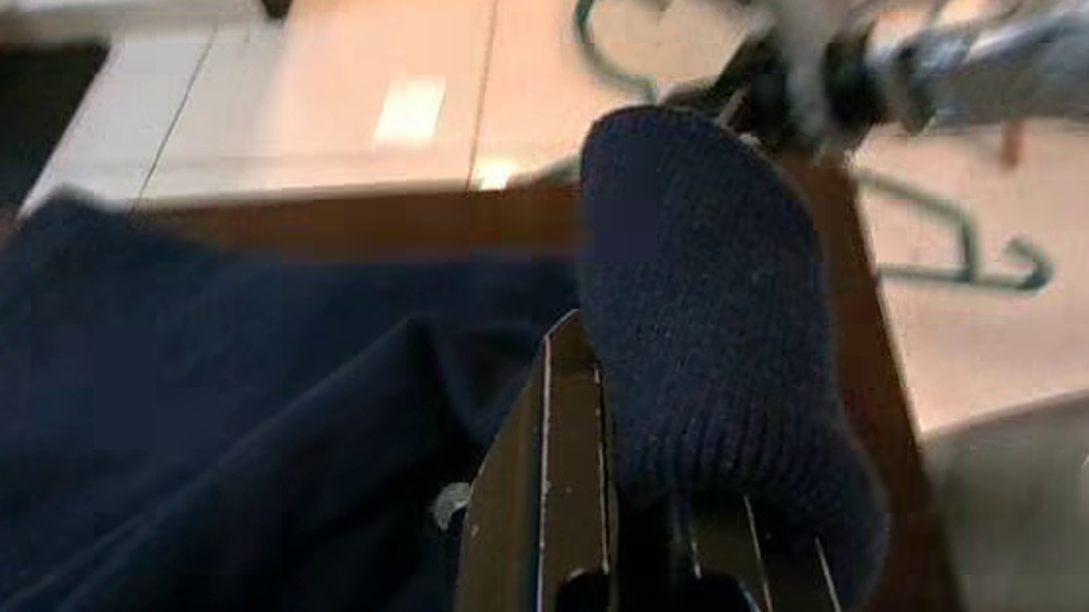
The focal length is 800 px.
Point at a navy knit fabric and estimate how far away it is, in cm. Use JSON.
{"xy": [710, 288], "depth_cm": 7.8}
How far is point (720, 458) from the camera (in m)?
0.066
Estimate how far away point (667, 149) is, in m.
0.097
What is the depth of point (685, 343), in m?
0.073
